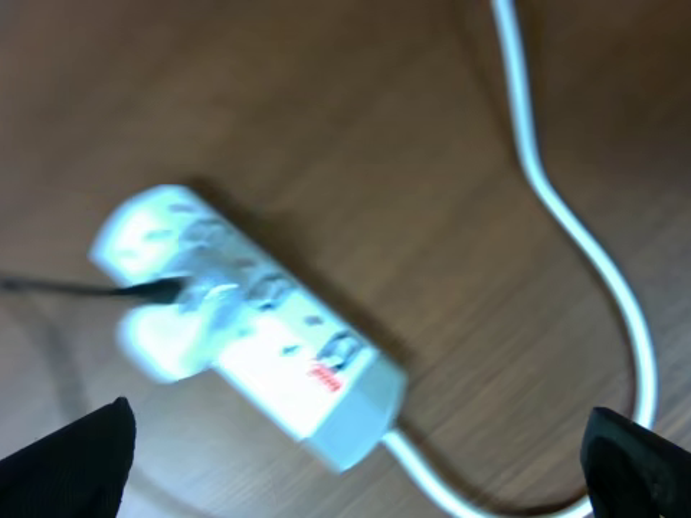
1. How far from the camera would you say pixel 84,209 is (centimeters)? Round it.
31 cm
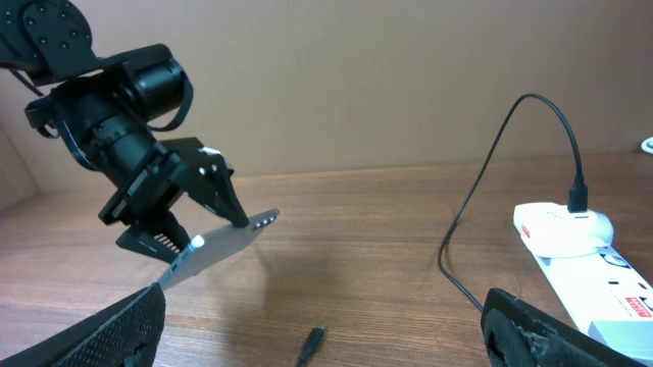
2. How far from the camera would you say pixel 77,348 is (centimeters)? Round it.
6 cm
